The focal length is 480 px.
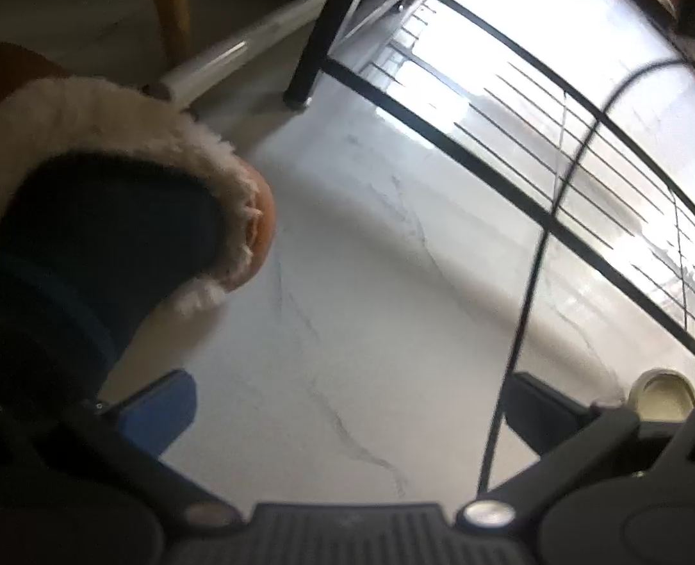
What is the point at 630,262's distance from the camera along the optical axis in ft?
1.758

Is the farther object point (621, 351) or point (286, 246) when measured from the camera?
point (621, 351)

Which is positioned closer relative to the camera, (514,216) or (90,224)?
(90,224)

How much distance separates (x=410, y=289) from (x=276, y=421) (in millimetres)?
152

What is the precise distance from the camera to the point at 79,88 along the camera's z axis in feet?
0.629

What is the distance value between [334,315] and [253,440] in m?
0.106

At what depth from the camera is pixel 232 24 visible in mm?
427

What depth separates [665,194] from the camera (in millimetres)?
686

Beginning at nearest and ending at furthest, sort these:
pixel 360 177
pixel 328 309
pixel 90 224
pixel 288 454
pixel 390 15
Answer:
pixel 90 224, pixel 288 454, pixel 328 309, pixel 360 177, pixel 390 15

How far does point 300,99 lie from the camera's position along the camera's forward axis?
0.403 metres

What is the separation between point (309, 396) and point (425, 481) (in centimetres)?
10.1

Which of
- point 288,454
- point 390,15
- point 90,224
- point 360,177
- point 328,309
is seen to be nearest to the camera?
point 90,224

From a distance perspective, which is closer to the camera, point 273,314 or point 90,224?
point 90,224

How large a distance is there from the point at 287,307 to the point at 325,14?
0.233 meters

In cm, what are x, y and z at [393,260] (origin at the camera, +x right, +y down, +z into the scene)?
(3.7, -1.8, 37.9)

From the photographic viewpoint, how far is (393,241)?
38.8cm

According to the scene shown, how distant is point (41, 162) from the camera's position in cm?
18.3

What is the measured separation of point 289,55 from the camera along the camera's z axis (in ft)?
1.443

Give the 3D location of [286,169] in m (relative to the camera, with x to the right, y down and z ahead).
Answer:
(-0.049, -0.091, 0.375)

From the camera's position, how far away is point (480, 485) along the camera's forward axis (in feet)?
1.025

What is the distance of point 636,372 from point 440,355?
0.269 meters

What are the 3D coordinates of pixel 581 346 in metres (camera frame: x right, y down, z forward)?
(0.232, 0.065, 0.430)

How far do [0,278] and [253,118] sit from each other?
0.920ft
